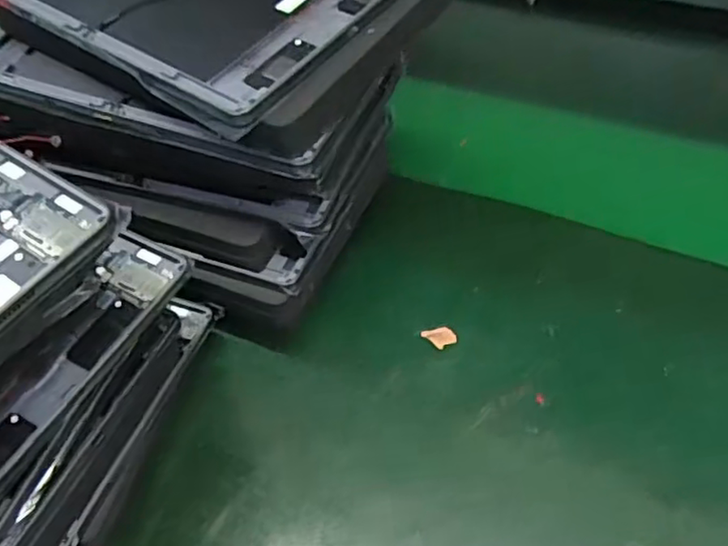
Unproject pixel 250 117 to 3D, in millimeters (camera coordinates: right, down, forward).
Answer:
(-53, -71, 304)

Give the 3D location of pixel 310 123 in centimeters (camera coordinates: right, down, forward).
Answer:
(-2.6, -7.1, 31.6)

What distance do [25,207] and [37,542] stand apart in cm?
16.0

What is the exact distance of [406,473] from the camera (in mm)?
349

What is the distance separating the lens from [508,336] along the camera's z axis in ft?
1.32

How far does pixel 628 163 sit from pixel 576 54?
23.0 centimetres

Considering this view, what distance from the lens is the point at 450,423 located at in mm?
364

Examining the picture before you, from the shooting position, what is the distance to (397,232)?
18.64 inches

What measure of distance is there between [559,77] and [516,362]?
1.427 feet

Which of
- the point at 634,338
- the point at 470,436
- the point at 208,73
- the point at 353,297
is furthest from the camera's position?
the point at 353,297

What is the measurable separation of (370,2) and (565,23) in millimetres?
413

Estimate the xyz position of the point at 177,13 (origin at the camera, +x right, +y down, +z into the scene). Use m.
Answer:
(-0.103, -0.141, 0.362)

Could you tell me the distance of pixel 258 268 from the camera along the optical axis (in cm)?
37.9

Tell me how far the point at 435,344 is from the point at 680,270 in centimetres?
16.6

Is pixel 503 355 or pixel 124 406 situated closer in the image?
pixel 124 406

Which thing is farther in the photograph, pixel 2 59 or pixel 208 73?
pixel 2 59

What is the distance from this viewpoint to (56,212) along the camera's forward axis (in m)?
0.26

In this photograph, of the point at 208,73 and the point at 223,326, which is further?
the point at 223,326

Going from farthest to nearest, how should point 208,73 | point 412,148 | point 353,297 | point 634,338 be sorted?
point 412,148
point 353,297
point 634,338
point 208,73

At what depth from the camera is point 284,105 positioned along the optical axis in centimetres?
30.9

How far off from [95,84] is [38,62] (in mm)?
53

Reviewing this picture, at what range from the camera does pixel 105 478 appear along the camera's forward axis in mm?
325

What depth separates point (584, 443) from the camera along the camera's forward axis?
35.2 cm
